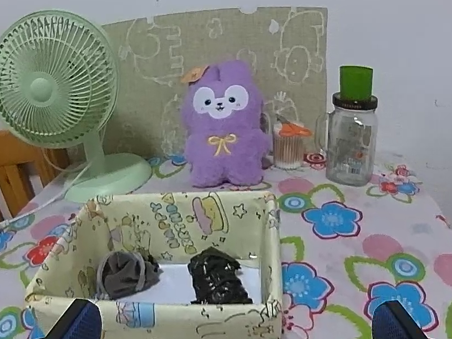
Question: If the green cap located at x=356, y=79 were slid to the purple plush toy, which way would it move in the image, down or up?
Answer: down

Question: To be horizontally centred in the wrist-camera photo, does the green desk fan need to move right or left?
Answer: right

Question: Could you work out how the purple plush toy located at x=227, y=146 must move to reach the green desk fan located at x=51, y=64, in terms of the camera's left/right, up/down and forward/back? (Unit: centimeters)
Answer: 23.7 cm left, 10.0 cm up and 14.1 cm back

